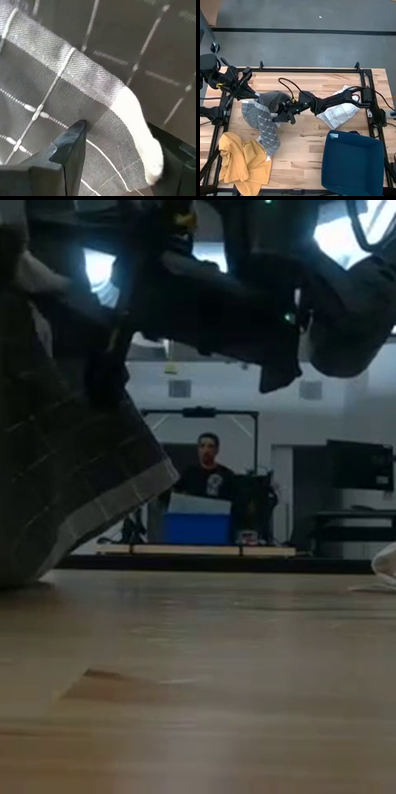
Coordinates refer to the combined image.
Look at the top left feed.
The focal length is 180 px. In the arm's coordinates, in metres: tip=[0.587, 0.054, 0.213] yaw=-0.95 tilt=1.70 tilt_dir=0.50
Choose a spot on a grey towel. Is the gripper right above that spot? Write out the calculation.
Grey towel: at (140, 70)
Going straight down, the gripper lands at: (112, 127)
Error right in the image ≈ 0.034 m
Error up in the image ≈ -0.007 m (as if seen from straight overhead; perspective puts the point's pixel above the landing spot)
Image right, in the arm's axes = (cos(yaw), sin(yaw)) = (cos(-0.95), sin(-0.95)) = (0.582, -0.813)
Image up, in the arm's axes = (-sin(yaw), cos(yaw)) = (0.813, 0.582)
Move = error right × image right + error up × image up = 0.034 × (0.582, -0.813) + (-0.007) × (0.813, 0.582) = (0.014, -0.032) m
Goal = tip + move = (0.587, 0.054) + (0.014, -0.032) = (0.601, 0.022) m
Length of the move = √(0.014² + (-0.032)²) = 0.035 m
Lined up (within 0.02 m)? 0.035 ≥ 0.02, so no
